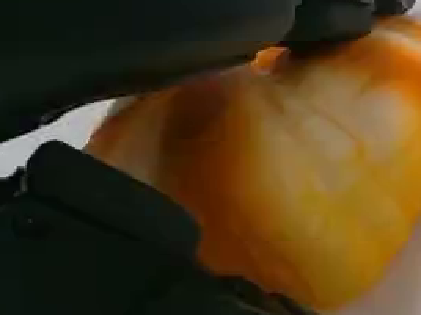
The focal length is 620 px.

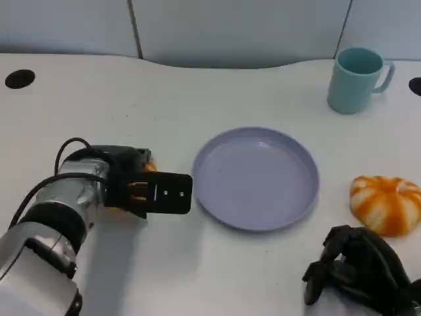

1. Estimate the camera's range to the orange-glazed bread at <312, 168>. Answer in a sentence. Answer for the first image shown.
The distance between the lens and the orange-glazed bread at <312, 168> is 13 centimeters.
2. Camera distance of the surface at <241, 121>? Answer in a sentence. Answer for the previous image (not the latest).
Seen from the camera, the surface at <241, 121> lies at a depth of 13 centimeters.
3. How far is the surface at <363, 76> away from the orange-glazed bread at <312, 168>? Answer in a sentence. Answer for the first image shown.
Going straight from the surface at <363, 76> to the orange-glazed bread at <312, 168> covers 3 centimeters.
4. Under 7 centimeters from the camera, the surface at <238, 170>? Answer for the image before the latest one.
no
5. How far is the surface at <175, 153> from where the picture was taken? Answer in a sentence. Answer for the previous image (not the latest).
The surface at <175, 153> is at a depth of 13 centimeters.
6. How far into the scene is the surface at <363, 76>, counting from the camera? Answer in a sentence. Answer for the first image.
The surface at <363, 76> appears at a camera distance of 14 centimeters.
